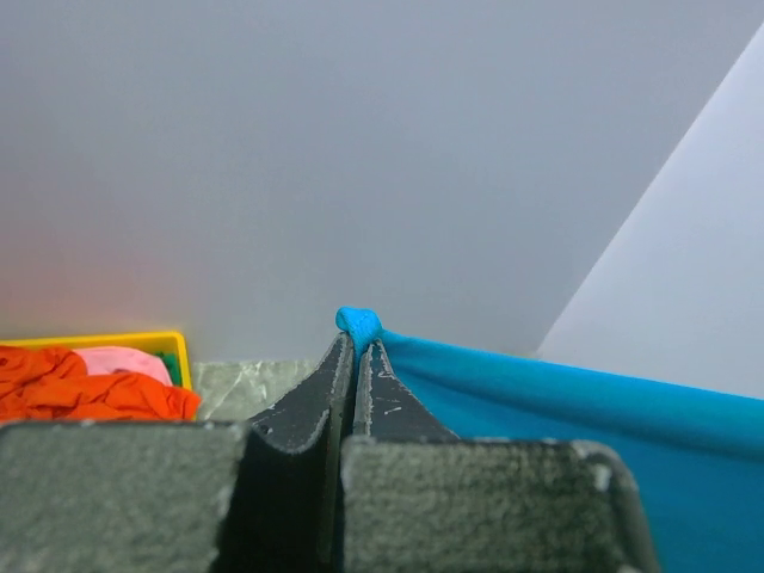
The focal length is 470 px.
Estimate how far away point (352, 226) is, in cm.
76.3
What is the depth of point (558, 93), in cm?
71.9
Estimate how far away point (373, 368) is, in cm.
11.1
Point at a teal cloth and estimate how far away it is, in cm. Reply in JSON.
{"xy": [690, 442], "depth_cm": 15.8}
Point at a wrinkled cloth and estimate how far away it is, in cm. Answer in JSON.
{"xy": [102, 358], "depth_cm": 71.6}
